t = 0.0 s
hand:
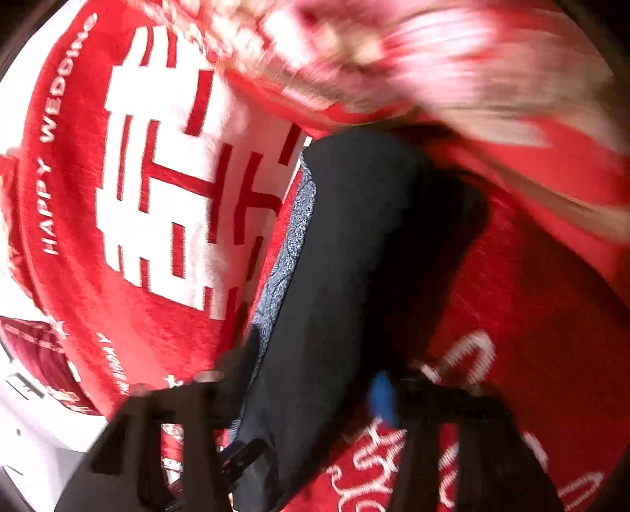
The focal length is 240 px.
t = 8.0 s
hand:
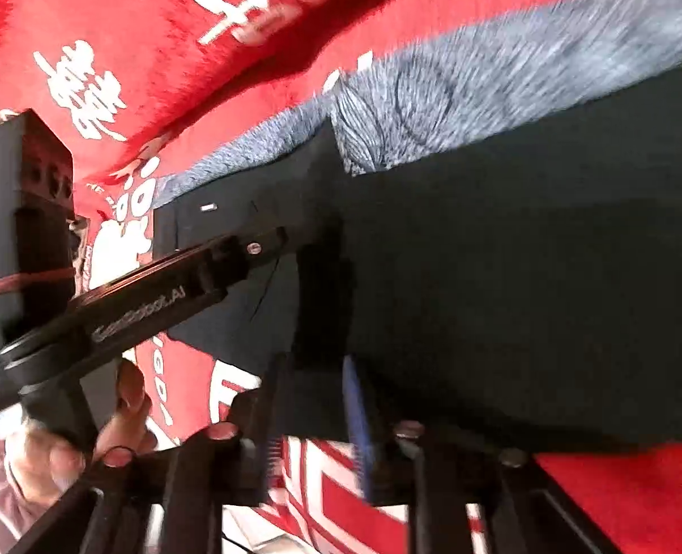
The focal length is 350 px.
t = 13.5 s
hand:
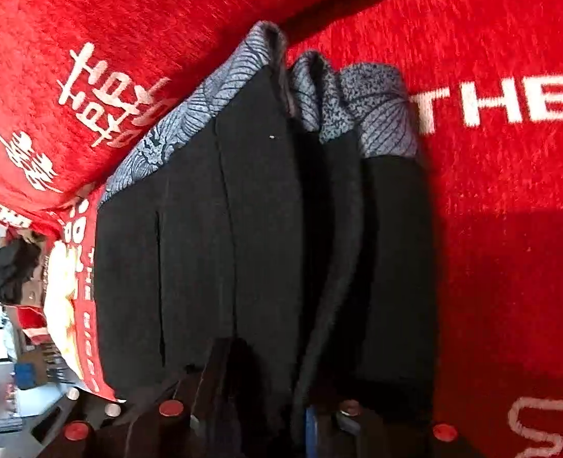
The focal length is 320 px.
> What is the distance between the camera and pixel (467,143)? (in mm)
Around 124 mm.
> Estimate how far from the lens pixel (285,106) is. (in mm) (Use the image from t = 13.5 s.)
It's 113 mm away.
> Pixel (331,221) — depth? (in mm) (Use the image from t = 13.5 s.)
Maybe 111 mm.
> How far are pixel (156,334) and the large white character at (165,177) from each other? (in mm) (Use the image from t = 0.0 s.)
262 mm
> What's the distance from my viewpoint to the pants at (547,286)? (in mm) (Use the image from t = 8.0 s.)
Depth: 107 mm.
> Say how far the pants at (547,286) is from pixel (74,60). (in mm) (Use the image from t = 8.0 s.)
They're about 513 mm apart.
